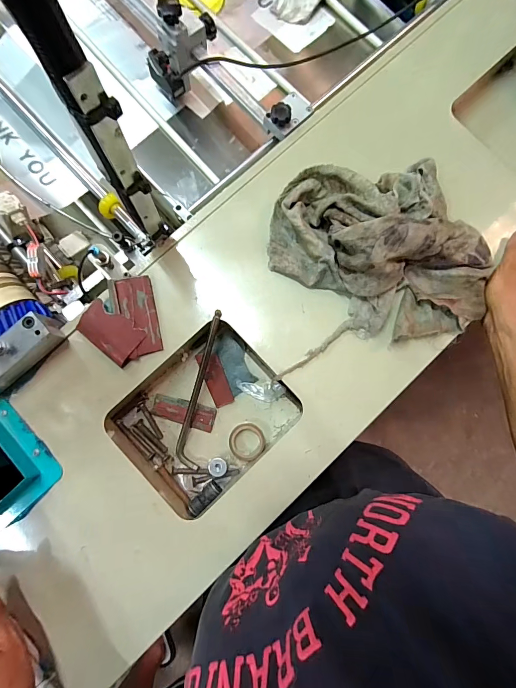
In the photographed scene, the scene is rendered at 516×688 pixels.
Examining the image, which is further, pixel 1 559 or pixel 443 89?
pixel 443 89

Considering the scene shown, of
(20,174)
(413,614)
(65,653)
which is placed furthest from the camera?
(20,174)

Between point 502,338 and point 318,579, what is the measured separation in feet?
1.10

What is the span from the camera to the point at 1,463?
362 mm

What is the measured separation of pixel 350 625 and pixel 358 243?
0.32m

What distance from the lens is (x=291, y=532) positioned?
0.32 metres

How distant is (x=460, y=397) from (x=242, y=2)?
1.41 m

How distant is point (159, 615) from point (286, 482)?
0.641 ft

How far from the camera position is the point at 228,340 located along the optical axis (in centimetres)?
46.1

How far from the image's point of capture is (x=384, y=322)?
410 millimetres

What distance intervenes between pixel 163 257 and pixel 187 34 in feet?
1.00

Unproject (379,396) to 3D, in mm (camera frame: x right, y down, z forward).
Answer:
(146, 63, 410)

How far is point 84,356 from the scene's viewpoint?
404 mm

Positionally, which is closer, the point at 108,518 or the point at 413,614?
the point at 413,614

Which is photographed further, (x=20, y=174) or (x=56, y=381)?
(x=20, y=174)

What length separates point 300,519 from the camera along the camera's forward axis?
33.1cm

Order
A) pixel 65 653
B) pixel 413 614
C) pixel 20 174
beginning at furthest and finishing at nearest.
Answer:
pixel 20 174, pixel 65 653, pixel 413 614

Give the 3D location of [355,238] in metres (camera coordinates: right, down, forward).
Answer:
(0.104, -0.112, 0.363)

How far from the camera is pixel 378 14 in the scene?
1.988ft

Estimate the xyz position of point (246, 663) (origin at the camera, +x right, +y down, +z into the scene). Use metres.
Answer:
(-0.008, 0.220, 0.235)

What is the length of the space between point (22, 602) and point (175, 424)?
24.2 centimetres

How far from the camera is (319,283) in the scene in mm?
411

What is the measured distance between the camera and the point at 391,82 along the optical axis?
1.501 feet
